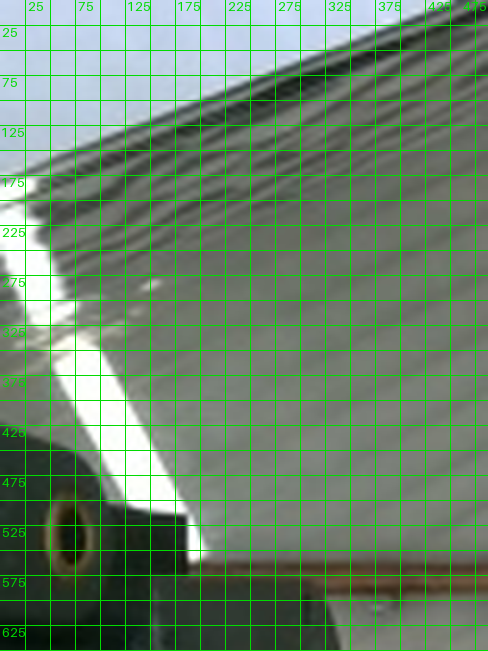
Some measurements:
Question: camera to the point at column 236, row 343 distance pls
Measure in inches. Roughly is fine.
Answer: about 8 inches

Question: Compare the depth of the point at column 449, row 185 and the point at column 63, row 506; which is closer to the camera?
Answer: the point at column 63, row 506

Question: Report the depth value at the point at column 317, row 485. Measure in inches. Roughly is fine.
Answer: about 8 inches

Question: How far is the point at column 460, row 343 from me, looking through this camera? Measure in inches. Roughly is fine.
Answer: about 9 inches

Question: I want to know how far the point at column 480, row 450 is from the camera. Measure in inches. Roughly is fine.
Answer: about 9 inches

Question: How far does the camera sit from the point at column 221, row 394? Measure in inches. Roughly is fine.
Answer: about 8 inches

